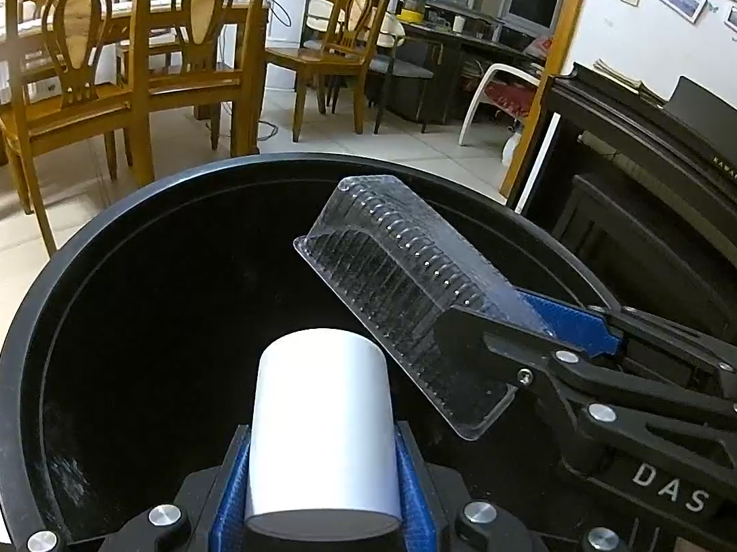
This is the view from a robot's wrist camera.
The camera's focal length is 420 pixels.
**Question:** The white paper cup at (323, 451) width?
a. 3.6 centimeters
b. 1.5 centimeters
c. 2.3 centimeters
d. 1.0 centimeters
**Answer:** a

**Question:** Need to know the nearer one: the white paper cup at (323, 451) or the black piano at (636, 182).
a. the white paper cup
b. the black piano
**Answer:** a

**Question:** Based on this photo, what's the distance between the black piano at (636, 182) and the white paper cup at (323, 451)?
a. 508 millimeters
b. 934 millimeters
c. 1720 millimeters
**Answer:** c

